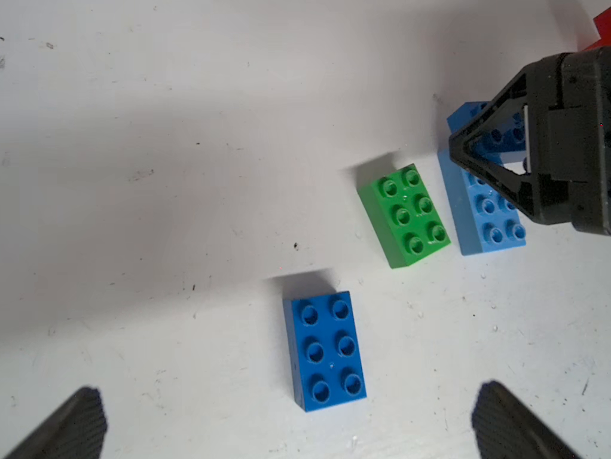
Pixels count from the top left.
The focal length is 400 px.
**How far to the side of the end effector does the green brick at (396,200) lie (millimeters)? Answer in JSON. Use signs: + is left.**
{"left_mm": -64}

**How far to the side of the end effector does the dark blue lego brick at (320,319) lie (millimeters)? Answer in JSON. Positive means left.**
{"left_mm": -18}

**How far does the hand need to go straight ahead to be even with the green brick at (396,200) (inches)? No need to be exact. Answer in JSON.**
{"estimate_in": 5}

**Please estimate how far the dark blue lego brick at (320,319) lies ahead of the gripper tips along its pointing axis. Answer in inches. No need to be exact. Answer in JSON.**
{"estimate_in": 3}

